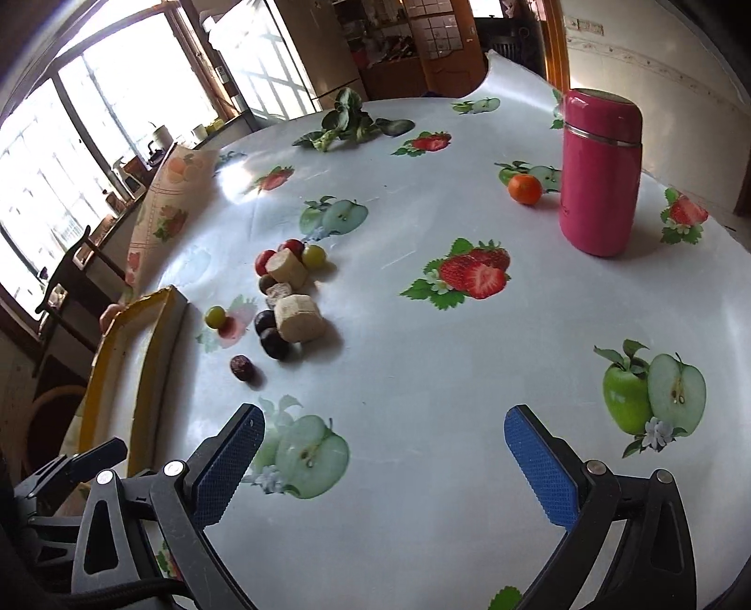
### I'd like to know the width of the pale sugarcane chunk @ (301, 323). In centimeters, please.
3.6 cm

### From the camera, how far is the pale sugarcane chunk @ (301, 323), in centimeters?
22.2 cm

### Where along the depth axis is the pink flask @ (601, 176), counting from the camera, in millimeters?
141 mm

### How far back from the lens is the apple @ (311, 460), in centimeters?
17.4 cm

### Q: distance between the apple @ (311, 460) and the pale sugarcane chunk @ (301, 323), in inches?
4.2 in

